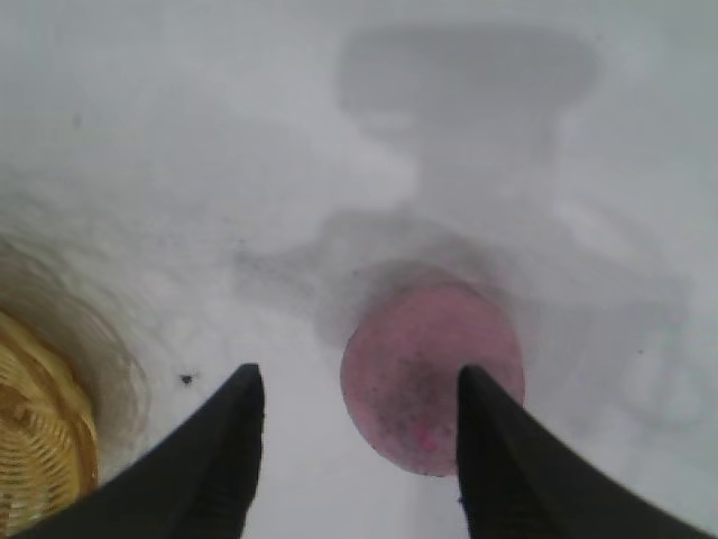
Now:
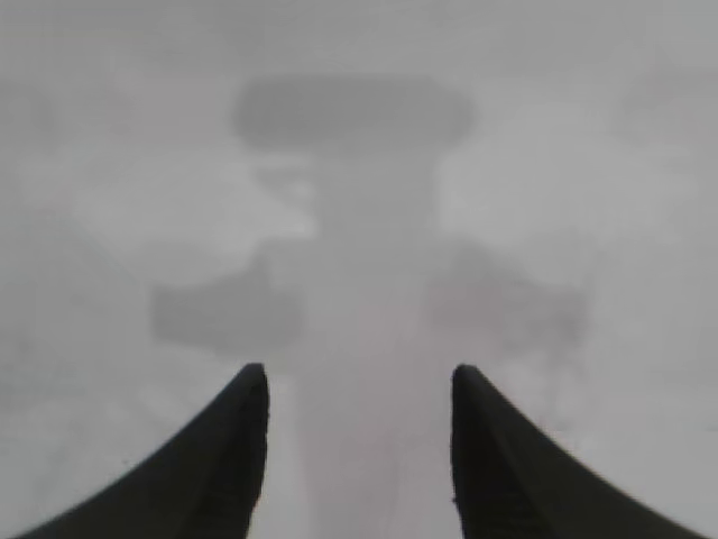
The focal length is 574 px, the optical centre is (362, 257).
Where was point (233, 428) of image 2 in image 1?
on the gripper
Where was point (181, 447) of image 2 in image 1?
on the gripper
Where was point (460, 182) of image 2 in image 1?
out of view
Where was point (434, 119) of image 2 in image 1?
out of view
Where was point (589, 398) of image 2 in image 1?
out of view
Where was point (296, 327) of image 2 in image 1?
[587, 427]
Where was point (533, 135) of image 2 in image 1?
out of view
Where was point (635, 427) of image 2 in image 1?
out of view
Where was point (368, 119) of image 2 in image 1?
out of view
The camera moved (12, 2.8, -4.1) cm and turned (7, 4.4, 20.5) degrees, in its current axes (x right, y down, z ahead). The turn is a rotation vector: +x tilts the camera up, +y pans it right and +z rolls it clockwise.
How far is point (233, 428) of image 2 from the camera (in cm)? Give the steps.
In image 1: it moves with the camera, so can't triangulate
Depth ≈ 9.2 cm
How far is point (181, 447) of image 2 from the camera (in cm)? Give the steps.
In image 1: it moves with the camera, so can't triangulate
Depth ≈ 8.7 cm
